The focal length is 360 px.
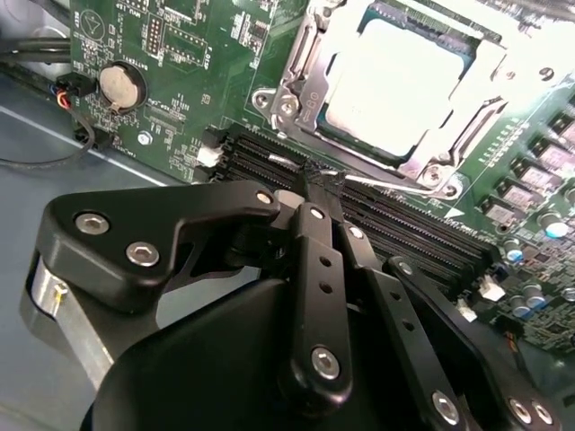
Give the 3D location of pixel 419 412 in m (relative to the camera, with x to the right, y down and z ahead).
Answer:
(0.024, 0.035, 0.063)

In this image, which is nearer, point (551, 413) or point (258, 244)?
point (551, 413)

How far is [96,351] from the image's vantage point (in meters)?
0.064

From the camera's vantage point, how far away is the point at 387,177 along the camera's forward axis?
6.42 inches

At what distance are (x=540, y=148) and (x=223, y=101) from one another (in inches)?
5.28

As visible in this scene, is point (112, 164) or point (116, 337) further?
point (112, 164)

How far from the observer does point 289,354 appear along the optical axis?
0.209 ft

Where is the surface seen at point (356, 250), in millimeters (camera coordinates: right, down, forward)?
(23, 12, 115)

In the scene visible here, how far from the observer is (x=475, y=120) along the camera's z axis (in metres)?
0.138

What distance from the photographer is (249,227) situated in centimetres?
10.8

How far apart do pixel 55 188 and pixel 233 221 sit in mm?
114

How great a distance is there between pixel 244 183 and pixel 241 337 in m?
0.055

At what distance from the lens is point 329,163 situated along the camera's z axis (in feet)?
0.551

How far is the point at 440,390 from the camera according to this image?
6.8 cm

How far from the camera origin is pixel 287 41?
0.469 feet

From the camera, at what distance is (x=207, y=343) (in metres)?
0.065

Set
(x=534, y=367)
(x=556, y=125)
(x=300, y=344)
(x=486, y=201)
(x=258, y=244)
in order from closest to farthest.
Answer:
1. (x=300, y=344)
2. (x=258, y=244)
3. (x=556, y=125)
4. (x=486, y=201)
5. (x=534, y=367)

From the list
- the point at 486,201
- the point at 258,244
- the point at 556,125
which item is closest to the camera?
the point at 258,244

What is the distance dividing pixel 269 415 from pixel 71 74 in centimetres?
18.3

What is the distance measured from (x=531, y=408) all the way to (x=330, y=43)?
126 mm

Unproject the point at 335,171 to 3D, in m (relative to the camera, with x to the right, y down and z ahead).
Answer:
(0.023, -0.020, 0.165)

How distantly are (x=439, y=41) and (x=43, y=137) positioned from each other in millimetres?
194

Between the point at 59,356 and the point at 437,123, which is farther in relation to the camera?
the point at 437,123
